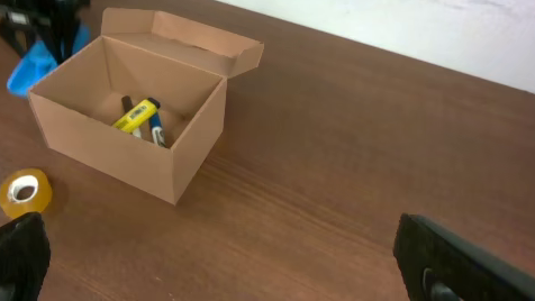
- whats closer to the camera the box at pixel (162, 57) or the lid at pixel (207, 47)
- The box
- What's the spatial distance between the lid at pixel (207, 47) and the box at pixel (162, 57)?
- 12.9 centimetres
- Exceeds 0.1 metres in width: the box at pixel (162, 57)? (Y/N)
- Y
